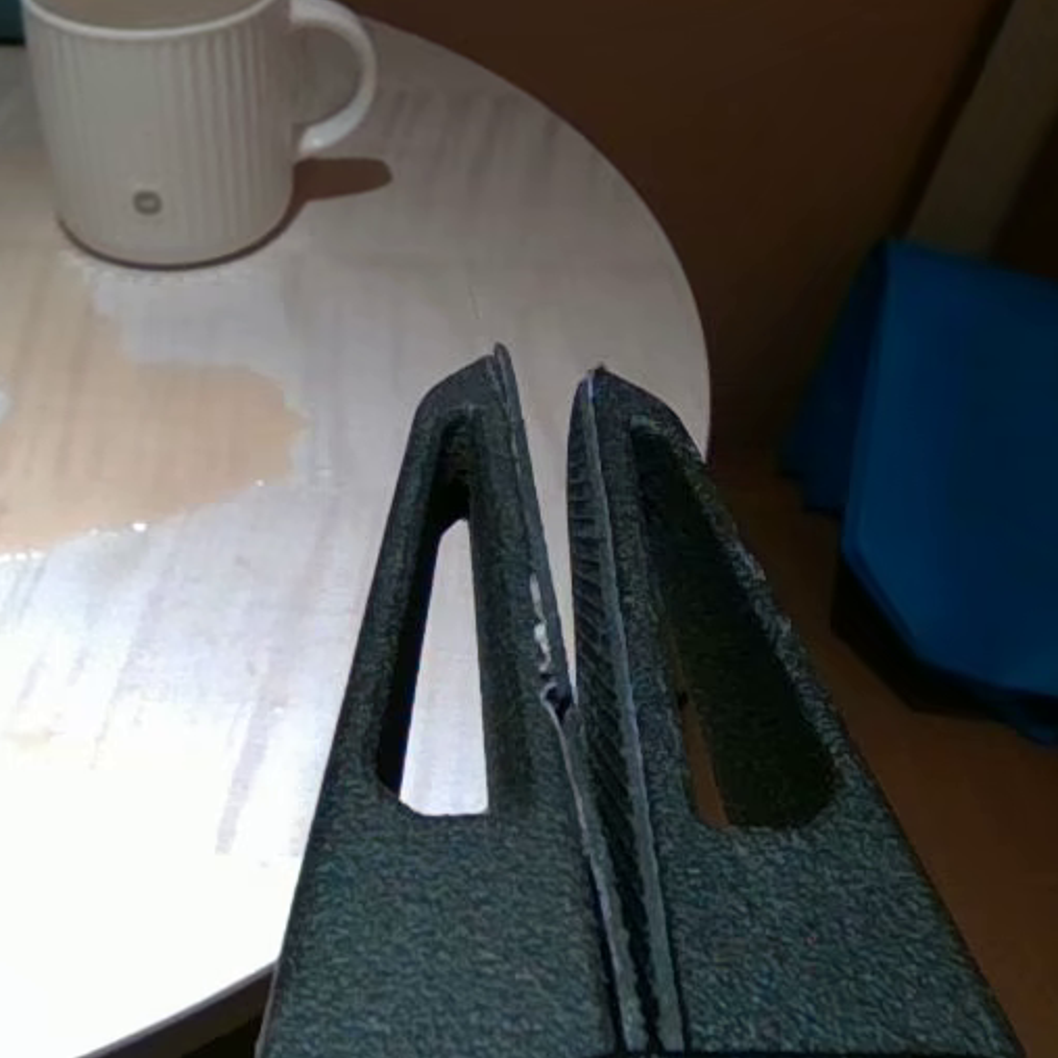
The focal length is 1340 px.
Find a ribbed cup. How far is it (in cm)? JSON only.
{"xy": [182, 90], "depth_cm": 46.3}
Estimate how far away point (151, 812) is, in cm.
33.4
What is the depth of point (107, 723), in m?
0.355
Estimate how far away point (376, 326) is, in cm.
49.0
